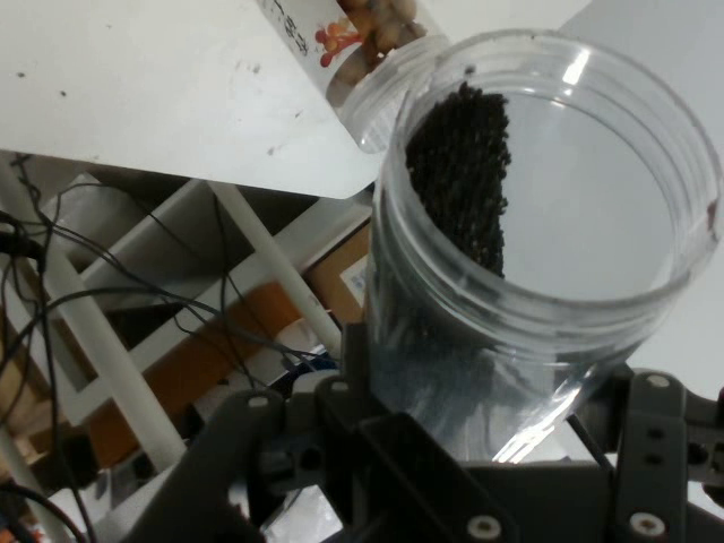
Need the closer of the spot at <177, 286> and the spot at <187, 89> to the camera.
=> spot at <187, 89>
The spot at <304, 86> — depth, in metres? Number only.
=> 0.5
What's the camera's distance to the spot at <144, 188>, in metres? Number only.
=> 1.5
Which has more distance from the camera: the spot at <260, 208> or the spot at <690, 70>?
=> spot at <260, 208>
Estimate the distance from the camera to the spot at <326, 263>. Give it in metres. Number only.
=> 1.4
